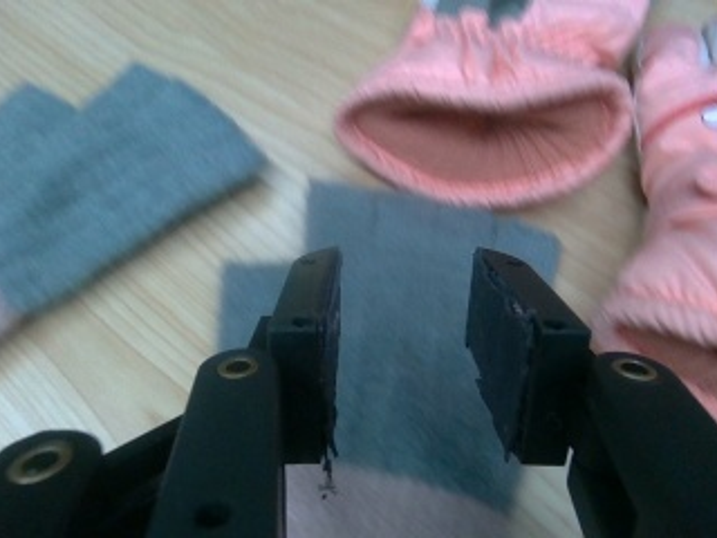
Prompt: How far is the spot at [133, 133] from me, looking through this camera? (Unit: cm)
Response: About 19.6 centimetres from the camera.

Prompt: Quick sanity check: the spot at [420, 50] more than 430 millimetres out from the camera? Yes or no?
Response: no

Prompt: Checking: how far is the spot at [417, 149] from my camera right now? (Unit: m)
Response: The camera is 0.182 metres from the spot at [417, 149].

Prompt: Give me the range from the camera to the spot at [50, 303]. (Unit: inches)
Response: The depth is 6.4 inches.

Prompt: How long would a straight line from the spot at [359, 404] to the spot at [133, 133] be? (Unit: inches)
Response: Estimated: 5.6 inches.

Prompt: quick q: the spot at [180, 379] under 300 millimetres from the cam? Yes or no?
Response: yes

